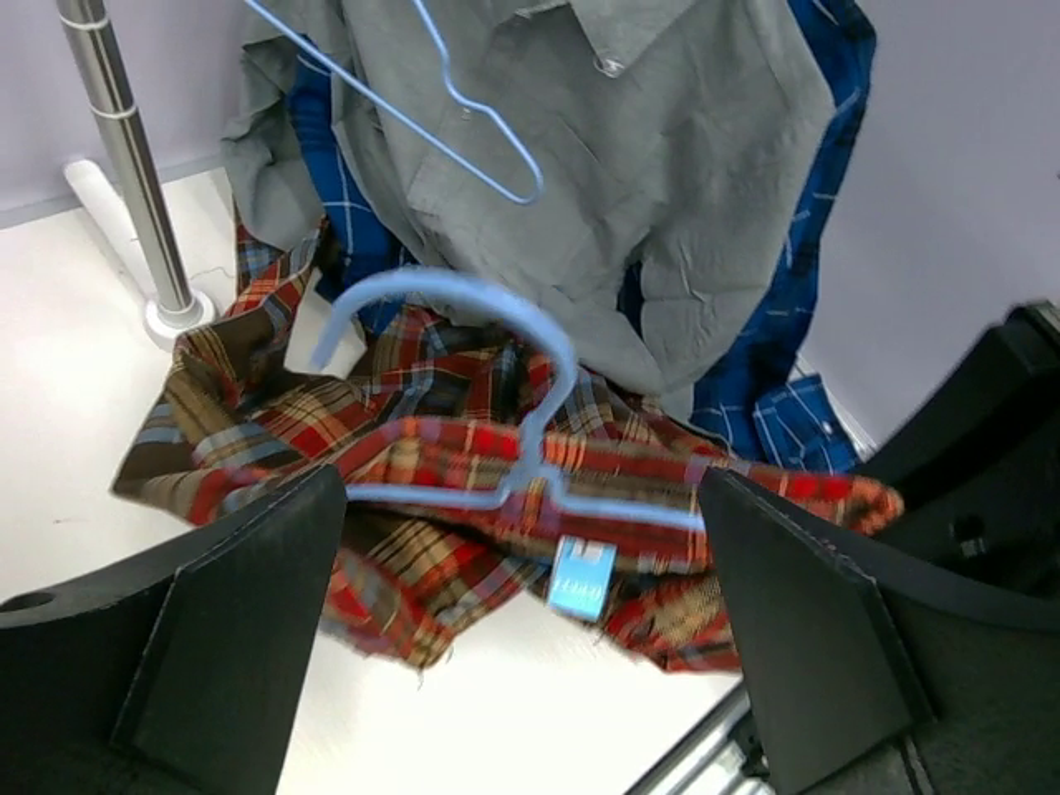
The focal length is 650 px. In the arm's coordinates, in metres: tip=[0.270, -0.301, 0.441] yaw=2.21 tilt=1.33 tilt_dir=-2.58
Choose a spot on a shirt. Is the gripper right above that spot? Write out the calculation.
Shirt: pixel (671, 116)
Where the gripper would land: (376, 648)
Gap right in the image ≈ 0.143 m
Gap up in the image ≈ 0.330 m
Image right, in the arm's axes = (cos(yaw), sin(yaw)) = (cos(2.21), sin(2.21)) = (-0.597, 0.803)
Image up, in the arm's axes = (-sin(yaw), cos(yaw)) = (-0.803, -0.597)
Move = gap right × image right + gap up × image up = 0.143 × (-0.597, 0.803) + 0.330 × (-0.803, -0.597) = (-0.350, -0.082) m
Target = tip + move = (0.270, -0.301) + (-0.350, -0.082) = (-0.080, -0.383) m
Length of the move = √((-0.350)² + (-0.082)²) = 0.359 m
Lined up (within 0.02 m)? 0.359 ≥ 0.02, so no
